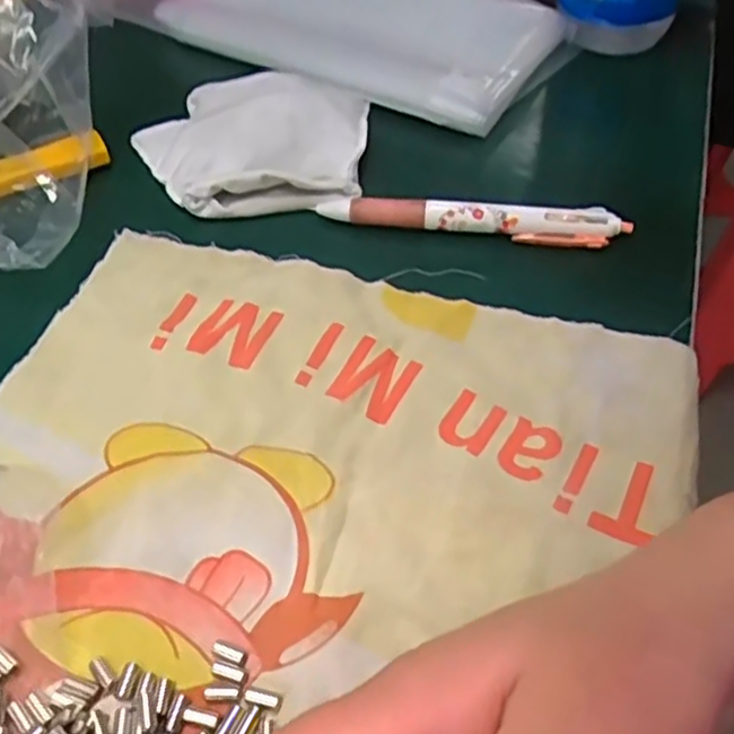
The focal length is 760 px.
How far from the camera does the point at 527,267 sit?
0.345 meters

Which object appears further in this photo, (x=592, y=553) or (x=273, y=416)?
(x=273, y=416)

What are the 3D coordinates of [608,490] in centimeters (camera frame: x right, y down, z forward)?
(8.5, 4.4, 27.0)

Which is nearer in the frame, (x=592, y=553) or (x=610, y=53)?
(x=592, y=553)

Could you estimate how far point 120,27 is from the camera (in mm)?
477

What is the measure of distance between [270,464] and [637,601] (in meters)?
0.139

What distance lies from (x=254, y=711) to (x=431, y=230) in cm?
22.2

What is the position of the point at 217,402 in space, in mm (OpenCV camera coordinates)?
(-58, 14, 295)

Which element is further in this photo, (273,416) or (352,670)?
(273,416)

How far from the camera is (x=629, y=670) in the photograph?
0.162 metres

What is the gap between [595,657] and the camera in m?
0.164

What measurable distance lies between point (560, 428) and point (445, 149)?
0.194 meters

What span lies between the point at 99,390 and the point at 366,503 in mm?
116

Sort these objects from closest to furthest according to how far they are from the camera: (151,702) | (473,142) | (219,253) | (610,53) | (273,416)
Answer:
(151,702) < (273,416) < (219,253) < (473,142) < (610,53)

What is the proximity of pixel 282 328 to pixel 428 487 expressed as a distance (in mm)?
96

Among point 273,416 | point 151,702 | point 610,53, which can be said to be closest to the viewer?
point 151,702

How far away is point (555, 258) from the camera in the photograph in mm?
351

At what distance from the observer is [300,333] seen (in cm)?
31.8

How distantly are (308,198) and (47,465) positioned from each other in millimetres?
170

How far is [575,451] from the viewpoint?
0.280m

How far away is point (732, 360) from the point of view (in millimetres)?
1106

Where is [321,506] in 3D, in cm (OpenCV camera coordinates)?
(-1.6, 4.8, 26.4)

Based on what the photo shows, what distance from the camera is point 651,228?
370mm
